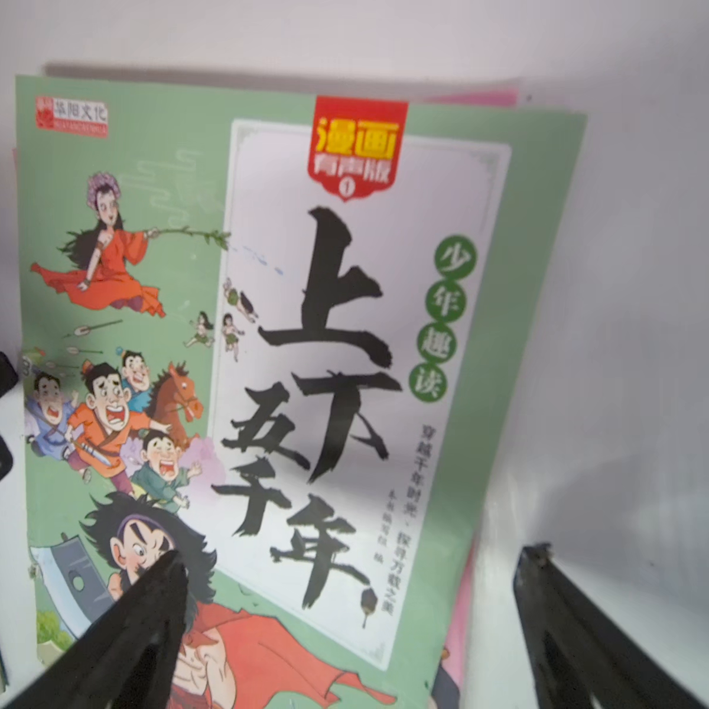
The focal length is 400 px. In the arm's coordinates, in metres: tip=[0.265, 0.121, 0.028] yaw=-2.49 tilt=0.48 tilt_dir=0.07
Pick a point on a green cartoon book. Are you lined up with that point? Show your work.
Green cartoon book: at (283, 264)
Where the gripper would land: (377, 523)
Offset right in the image ≈ -0.028 m
Offset up in the image ≈ 0.068 m
Image right, in the arm's axes = (cos(yaw), sin(yaw)) = (cos(-2.49), sin(-2.49)) = (-0.795, -0.606)
Image up, in the arm's axes = (-sin(yaw), cos(yaw)) = (0.606, -0.795)
Move = offset right · image right + offset up · image up = -0.028 · (-0.795, -0.606) + 0.068 · (0.606, -0.795) = (0.063, -0.037) m
New position = tip + move = (0.265, 0.121) + (0.063, -0.037) = (0.328, 0.084) m
Distance to move = √(0.063² + (-0.037)²) = 0.073 m
Lined up (within 0.02 m)? 0.073 ≥ 0.02, so no
